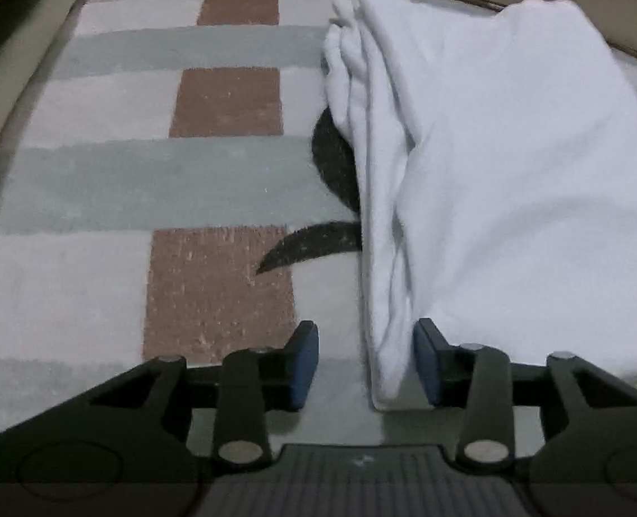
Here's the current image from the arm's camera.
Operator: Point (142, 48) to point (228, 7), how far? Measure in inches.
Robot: 3.5
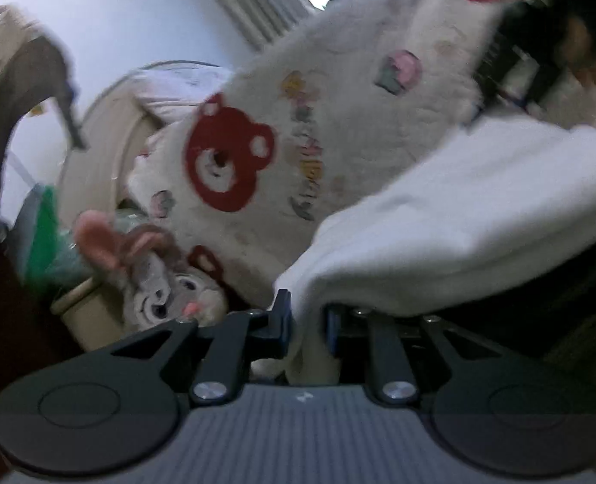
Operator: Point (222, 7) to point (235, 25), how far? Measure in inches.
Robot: 9.4
